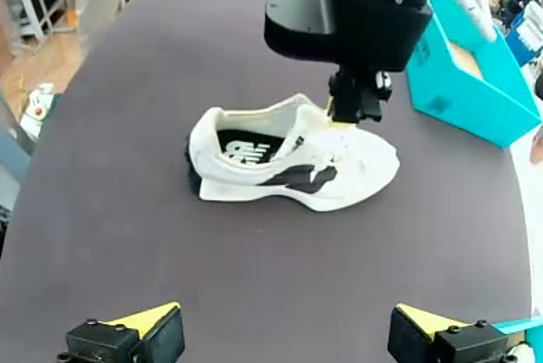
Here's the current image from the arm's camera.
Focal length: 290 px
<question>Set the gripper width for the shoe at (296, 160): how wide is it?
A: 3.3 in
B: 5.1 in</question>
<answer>B</answer>
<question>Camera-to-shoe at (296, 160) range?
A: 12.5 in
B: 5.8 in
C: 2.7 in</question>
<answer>A</answer>
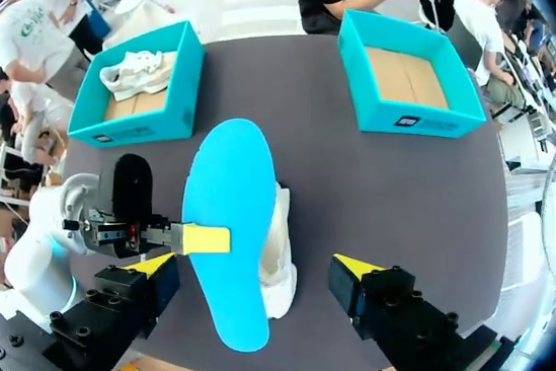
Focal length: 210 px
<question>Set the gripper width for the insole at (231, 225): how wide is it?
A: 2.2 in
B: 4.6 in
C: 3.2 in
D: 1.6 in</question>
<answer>C</answer>
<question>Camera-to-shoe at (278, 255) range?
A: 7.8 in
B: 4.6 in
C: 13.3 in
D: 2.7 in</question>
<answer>C</answer>
